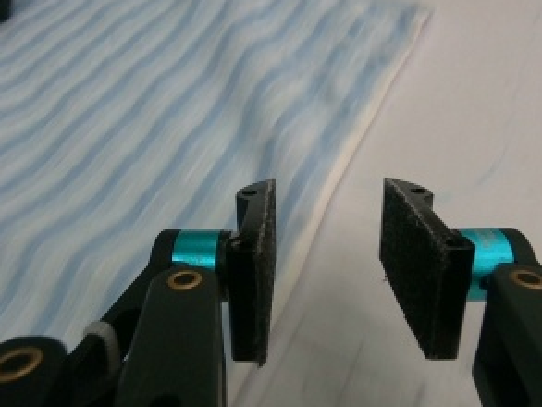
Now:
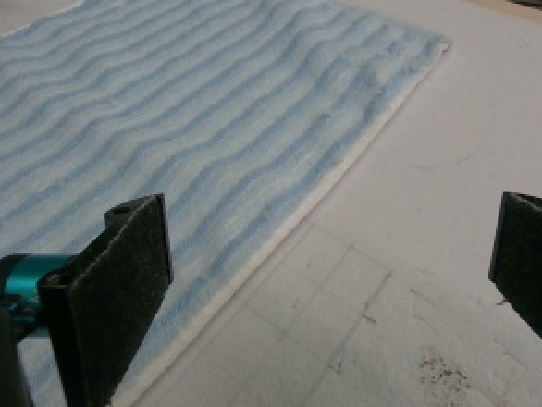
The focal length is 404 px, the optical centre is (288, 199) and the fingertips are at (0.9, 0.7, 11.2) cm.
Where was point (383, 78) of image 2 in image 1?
[346, 84]
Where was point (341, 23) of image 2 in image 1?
[286, 3]
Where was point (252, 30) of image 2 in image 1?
[172, 31]
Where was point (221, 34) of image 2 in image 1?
[132, 42]
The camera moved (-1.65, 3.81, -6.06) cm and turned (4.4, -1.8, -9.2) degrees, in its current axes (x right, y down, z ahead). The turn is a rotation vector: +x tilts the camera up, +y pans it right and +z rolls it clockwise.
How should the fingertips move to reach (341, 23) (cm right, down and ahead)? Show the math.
In image 1: (286, 3)
Lens distortion: small
Without the rotation = (286, 3) rotated by (-4.4, 1.8, 9.2) degrees = (326, 43)
Disparity in y = 43 - 23 = 20 px
Pixels from centre = 43 - 199 = -156 px
Depth = (focal length * move down - pixels from centre * move ahead) / disparity = (404 * 3.81 - (-156) * (-6.06)) / 20 = (1539.24 - 945.36) / 20 = 593.88 / 20 = 29.7 cm
Right of the camera = (x - centre x) * depth / focal length = (341 - 288) * 29.7 / 404 = 3.9 cm
Down from the camera = (y - centre y) * depth / focal length = (23 - 199) * 29.7 / 404 = -12.9 cm
From the fingertips = (right, down, depth) - fingertips = (3.9, -12.9, 29.7) - (0.9, 0.7, 11.2) = (3.0, -13.6, 18.5) cm
Is that point where the fingertips would close? no
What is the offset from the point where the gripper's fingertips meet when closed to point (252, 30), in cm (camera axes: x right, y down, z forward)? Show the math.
In image 1: (172, 31)
Lens distortion: small
Without the rotation = (172, 31) rotated by (-4.4, 1.8, 9.2) degrees = (214, 53)
Disparity in x = 214 - 252 = -38 px
Pixels from centre = 214 - 288 = -74 px
Depth = (focal length * move right - pixels from centre * move ahead) / disparity = (404 * (-1.65) - (-74) * (-6.06)) / (-38) = (-666.6 - 448.44) / (-38) = -1115.04 / (-38) = 29.3 cm
Right of the camera = (x - centre x) * depth / focal length = (252 - 288) * 29.3 / 404 = -2.6 cm
Down from the camera = (y - centre y) * depth / focal length = (30 - 199) * 29.3 / 404 = -12.3 cm
From the fingertips = (right, down, depth) - fingertips = (-2.6, -12.3, 29.3) - (0.9, 0.7, 11.2) = (-3.5, -13.0, 18.1) cm
Is that point where the fingertips would close? no
